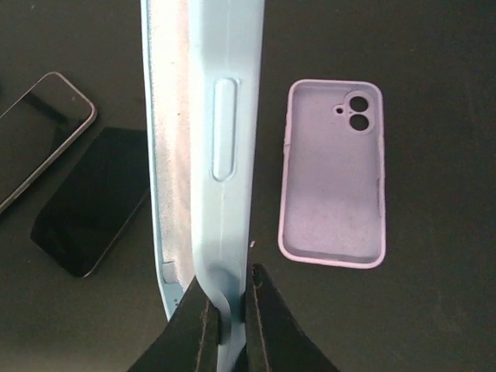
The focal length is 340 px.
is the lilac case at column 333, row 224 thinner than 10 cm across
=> Yes.
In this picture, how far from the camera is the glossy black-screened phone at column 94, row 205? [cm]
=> 27.9
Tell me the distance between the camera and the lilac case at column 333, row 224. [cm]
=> 25.7
